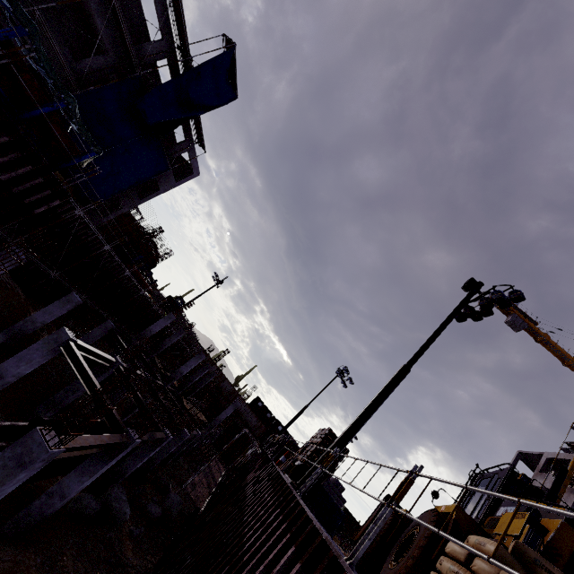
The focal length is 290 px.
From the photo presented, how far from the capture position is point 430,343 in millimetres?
11297

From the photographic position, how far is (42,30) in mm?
15914

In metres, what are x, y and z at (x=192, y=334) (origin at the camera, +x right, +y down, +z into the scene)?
(-17.39, 8.82, 52.75)

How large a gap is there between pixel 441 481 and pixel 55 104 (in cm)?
1305

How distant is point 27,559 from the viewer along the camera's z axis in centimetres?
823

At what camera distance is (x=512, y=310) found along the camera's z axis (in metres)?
51.7

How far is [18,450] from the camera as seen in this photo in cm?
579

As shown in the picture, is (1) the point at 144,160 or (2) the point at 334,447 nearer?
(2) the point at 334,447

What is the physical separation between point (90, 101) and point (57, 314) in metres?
13.6

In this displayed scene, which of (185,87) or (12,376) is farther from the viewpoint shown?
(185,87)

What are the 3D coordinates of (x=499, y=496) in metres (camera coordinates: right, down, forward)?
(1.79, 1.77, 2.43)

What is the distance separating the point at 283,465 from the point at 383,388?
680 centimetres

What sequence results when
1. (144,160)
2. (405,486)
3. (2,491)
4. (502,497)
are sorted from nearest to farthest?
(502,497) < (405,486) < (2,491) < (144,160)

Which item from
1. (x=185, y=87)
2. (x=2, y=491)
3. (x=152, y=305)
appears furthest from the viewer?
(x=152, y=305)

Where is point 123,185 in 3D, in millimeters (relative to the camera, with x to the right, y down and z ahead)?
(-13848, -8612, 24281)

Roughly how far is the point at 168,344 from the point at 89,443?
25109 millimetres

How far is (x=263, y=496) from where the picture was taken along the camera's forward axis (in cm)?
754

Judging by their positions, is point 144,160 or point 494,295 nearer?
point 494,295

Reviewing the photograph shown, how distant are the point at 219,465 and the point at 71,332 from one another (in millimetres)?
22635

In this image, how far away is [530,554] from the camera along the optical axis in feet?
9.79

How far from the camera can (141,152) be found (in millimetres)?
23203

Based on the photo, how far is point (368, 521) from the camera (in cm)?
1120

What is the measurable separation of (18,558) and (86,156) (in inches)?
499
